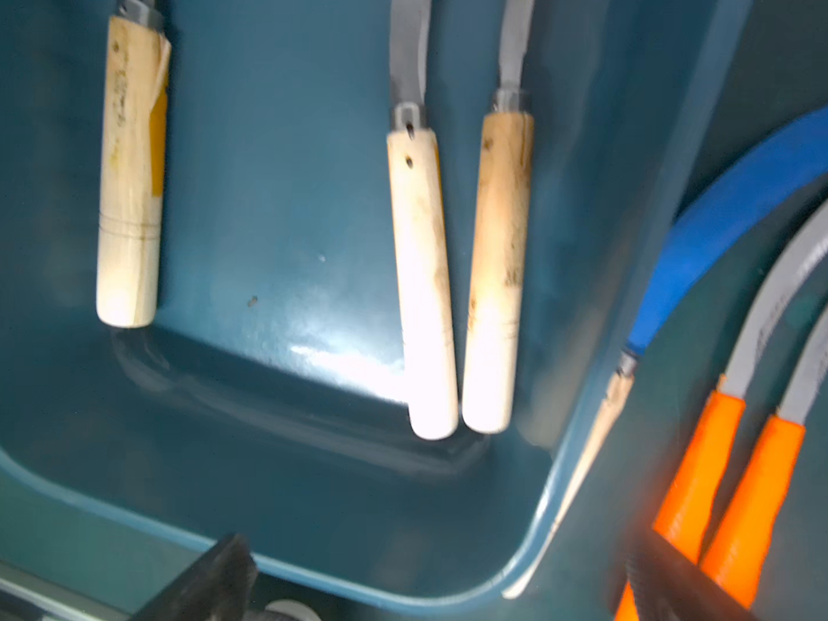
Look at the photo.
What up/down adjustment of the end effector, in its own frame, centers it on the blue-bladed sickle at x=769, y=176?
3 inches up
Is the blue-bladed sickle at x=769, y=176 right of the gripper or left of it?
right
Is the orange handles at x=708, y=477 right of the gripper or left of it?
right
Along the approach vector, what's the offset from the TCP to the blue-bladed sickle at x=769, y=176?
approximately 4 inches
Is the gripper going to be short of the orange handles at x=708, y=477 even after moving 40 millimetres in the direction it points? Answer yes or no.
yes
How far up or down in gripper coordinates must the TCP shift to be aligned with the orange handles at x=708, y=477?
2 inches down
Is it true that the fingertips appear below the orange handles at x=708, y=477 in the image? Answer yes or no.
yes
